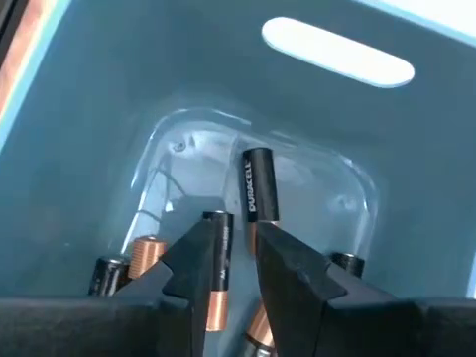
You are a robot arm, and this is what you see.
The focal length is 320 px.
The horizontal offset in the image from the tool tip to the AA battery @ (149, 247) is 3.1 centimeters left.
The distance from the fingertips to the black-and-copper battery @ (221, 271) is 1.5 centimeters.
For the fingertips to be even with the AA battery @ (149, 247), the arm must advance 0.7 centimeters.
